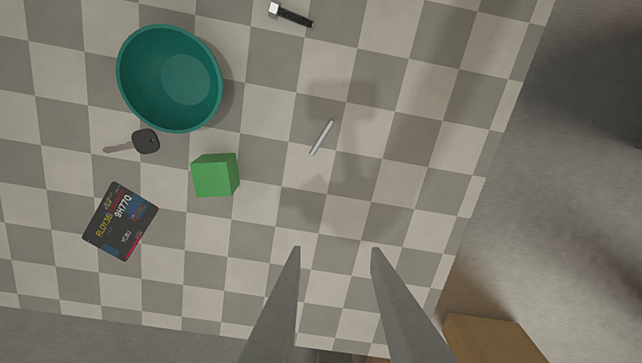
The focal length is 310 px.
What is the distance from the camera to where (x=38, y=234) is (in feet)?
1.14

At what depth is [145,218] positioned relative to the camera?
341mm

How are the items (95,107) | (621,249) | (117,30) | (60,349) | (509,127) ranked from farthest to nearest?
(60,349), (621,249), (509,127), (95,107), (117,30)

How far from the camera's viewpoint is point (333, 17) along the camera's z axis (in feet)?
0.91

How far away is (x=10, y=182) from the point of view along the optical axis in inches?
12.87

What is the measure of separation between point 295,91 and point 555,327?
1766 mm

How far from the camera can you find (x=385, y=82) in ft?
0.97

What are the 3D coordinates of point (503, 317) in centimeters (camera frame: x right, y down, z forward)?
(83.2, 61.8, 141.7)

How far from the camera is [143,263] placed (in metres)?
0.36

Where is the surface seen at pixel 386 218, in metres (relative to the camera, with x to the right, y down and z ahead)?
(0.072, 0.041, 0.344)

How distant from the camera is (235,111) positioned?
0.30 metres

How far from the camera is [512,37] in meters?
0.28

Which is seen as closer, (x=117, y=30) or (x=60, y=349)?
(x=117, y=30)

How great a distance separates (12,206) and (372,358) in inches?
56.48

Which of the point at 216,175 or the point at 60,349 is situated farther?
the point at 60,349

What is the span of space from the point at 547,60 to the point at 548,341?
4.181 ft

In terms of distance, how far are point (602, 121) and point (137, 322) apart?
4.878 ft
